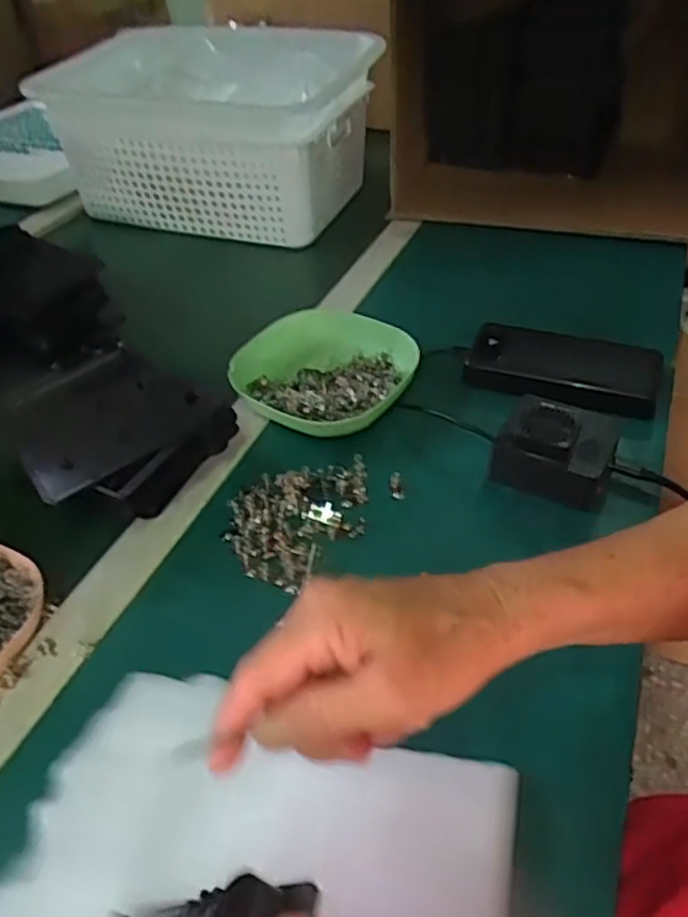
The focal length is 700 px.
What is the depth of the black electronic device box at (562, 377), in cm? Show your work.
Endpoints: (470, 349), (660, 387)
Actual size ≈ 16.4 cm
Apparent size = √((660 − 470)² + (387 − 349)²) = 194 px
Distance from the camera = focal length × actual size / apparent size = 700 × 16.4 / 194 = 59.2 cm
